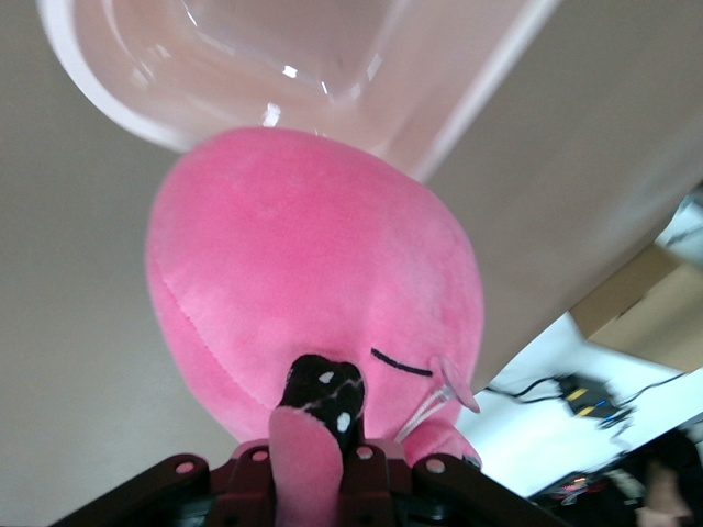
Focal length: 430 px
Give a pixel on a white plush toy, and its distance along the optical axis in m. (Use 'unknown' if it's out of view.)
unknown
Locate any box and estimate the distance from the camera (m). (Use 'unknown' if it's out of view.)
(331, 56), 0.369 meters
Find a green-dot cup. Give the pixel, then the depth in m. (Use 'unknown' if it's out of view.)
unknown
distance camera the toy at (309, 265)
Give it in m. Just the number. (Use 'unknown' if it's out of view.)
0.203
